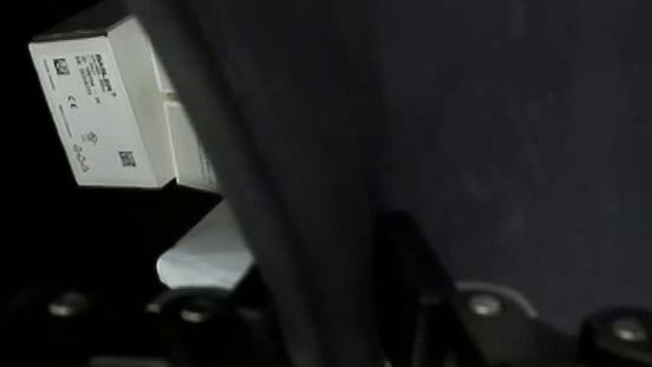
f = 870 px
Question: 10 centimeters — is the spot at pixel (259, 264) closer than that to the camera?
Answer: no

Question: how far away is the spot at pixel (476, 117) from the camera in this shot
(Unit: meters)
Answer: approx. 0.227 meters

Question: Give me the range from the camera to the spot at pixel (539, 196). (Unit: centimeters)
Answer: approx. 24.7 centimeters

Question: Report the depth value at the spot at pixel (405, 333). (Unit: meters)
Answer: approx. 0.144 meters

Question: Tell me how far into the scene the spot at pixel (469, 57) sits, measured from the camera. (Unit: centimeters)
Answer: approx. 22.4 centimeters

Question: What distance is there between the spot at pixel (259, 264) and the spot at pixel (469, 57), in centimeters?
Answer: approx. 9.6 centimeters

